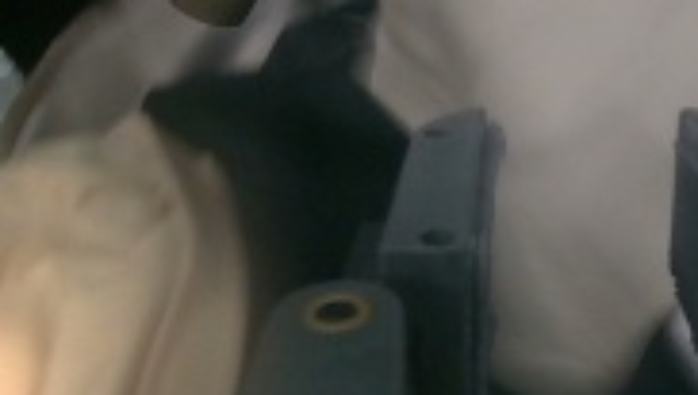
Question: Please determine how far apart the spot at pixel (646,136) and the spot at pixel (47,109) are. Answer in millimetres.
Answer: That's roughly 315 millimetres.

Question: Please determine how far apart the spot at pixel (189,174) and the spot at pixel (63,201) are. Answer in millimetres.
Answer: That's roughly 38 millimetres.

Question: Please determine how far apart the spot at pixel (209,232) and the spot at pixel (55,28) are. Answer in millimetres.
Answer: That's roughly 219 millimetres.

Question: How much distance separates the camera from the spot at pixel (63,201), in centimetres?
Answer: About 28.1 centimetres.

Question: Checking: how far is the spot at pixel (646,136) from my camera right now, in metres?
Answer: Around 0.152 metres.

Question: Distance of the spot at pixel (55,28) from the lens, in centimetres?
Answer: Looks like 43.3 centimetres.

